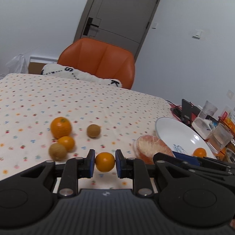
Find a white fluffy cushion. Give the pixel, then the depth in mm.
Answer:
(78, 74), 699 mm

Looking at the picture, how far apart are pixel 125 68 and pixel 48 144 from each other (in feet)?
2.198

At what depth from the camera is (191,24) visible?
0.939 meters

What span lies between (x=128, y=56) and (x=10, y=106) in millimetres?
711

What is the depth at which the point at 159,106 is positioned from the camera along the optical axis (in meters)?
0.561

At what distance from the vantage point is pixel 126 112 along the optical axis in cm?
39.6

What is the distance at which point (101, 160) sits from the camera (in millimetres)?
139

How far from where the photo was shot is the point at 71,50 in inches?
28.06

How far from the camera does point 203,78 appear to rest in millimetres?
905

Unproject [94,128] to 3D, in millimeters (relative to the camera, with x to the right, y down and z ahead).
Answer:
(-42, 21, 246)

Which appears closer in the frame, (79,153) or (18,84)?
(79,153)

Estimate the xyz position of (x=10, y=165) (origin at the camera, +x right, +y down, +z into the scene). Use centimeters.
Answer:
(-14.8, 6.7, 13.4)

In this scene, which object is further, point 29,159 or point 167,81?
point 167,81

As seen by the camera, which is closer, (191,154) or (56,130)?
(56,130)

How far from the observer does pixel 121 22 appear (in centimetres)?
138.7

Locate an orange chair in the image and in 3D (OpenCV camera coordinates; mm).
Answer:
(100, 59), at (-104, -367, 791)

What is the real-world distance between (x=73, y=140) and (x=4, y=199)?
0.548ft

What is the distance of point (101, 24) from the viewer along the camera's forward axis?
1333 mm

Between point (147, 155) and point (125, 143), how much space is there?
0.316 feet

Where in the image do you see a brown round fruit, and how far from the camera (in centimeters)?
[58, 151], 17.0 centimeters

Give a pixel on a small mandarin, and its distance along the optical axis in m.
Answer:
[105, 162], 0.138 m
